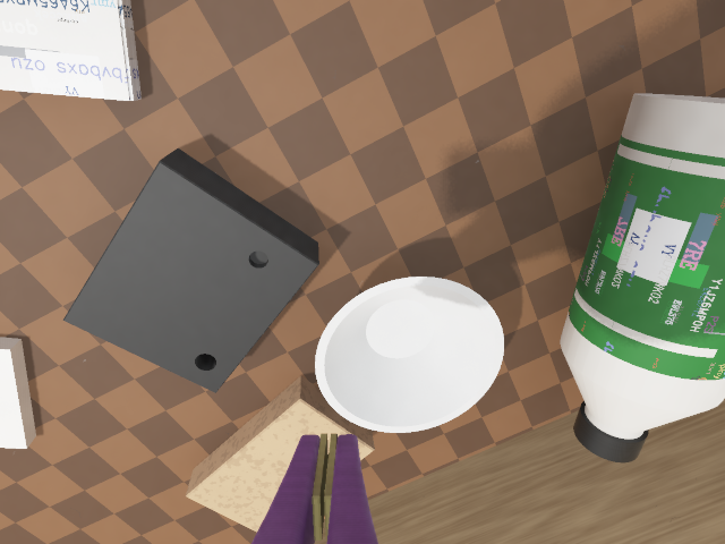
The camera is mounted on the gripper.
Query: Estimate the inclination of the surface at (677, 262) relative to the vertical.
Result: 47 deg.
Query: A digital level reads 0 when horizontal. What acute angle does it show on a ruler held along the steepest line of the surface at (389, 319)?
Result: 0 deg.
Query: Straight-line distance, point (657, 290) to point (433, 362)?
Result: 10.0 cm.
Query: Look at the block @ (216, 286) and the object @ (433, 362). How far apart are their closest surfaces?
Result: 1.8 cm.
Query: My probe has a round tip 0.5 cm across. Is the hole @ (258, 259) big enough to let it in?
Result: Yep.
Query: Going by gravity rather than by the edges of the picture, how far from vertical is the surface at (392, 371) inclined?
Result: 41 deg.
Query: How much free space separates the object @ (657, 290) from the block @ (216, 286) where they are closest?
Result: 11.1 cm.
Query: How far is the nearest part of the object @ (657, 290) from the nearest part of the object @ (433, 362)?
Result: 2.9 cm.
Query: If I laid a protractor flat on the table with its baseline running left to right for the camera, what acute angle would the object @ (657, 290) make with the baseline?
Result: 87 deg.
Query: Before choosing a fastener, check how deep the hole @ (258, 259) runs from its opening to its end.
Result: 0.4 cm.
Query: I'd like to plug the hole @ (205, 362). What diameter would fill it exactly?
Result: 0.9 cm.
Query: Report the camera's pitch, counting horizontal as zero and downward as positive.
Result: 63 deg.
